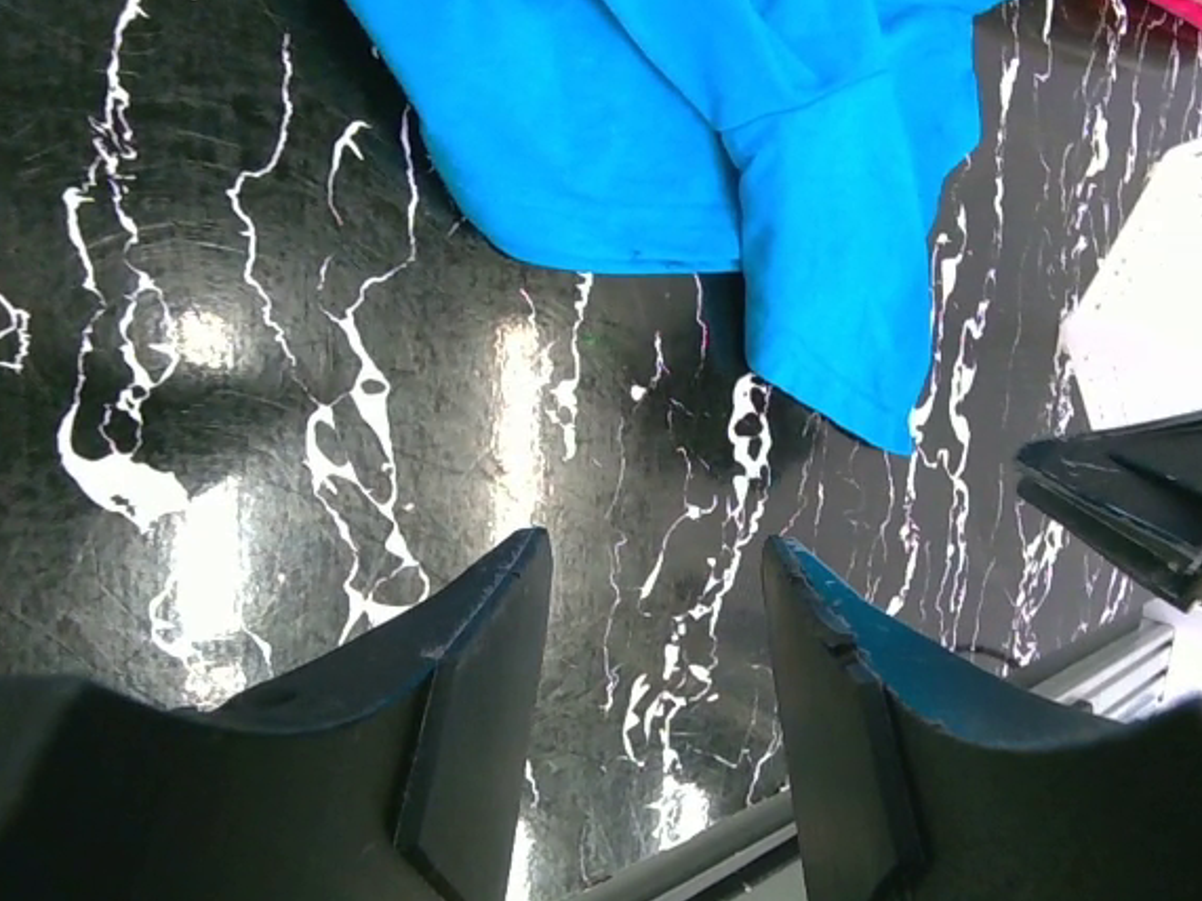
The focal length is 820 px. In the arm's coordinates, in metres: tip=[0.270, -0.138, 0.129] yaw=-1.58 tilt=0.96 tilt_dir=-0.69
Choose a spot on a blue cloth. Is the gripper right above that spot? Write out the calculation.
Blue cloth: at (643, 102)
Spot straight below the gripper: (382, 456)
Gap right in the picture: about 0.087 m
Gap up in the picture: about 0.109 m
Picture right, in the arm's axes = (cos(yaw), sin(yaw)) = (cos(-1.58), sin(-1.58)) = (-0.009, -1.000)
Picture up, in the arm's axes = (-sin(yaw), cos(yaw)) = (1.000, -0.009)
Move = gap right * picture right + gap up * picture up = 0.087 * (-0.009, -1.000) + 0.109 * (1.000, -0.009) = (0.108, -0.088) m
Target = tip + move = (0.270, -0.138) + (0.108, -0.088) = (0.378, -0.226) m
Distance to move = sqrt(0.108^2 + (-0.088)^2) = 0.139 m
Lined up (within 0.02 m)? 0.139 >= 0.02, so no
